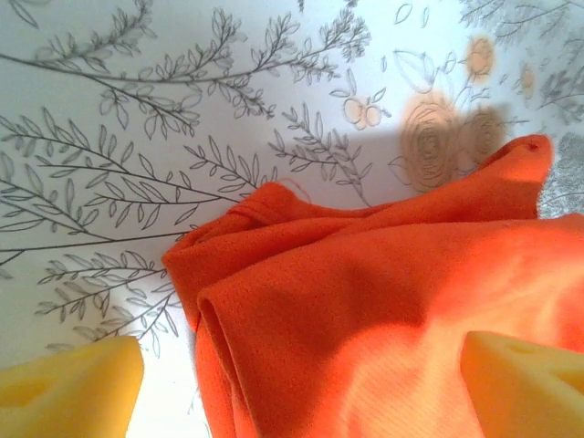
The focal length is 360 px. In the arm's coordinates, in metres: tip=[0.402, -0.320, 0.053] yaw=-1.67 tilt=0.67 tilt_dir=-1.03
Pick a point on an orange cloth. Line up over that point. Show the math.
Orange cloth: pixel (331, 317)
Going straight down, the gripper lands at: (301, 349)
Gap right in the picture ≈ 0.009 m
Gap up in the picture ≈ 0.007 m
Picture right, in the arm's axes = (cos(yaw), sin(yaw)) = (cos(-1.67), sin(-1.67)) = (-0.099, -0.995)
Picture up, in the arm's axes = (-sin(yaw), cos(yaw)) = (0.995, -0.099)
Move = gap right × picture right + gap up × picture up = 0.009 × (-0.099, -0.995) + 0.007 × (0.995, -0.099) = (0.006, -0.010) m
Target = tip + move = (0.402, -0.320) + (0.006, -0.010) = (0.408, -0.330) m
Length of the move = √(0.006² + (-0.010)²) = 0.012 m
Lined up to begin with (within 0.02 m)? 0.012 < 0.02, so yes
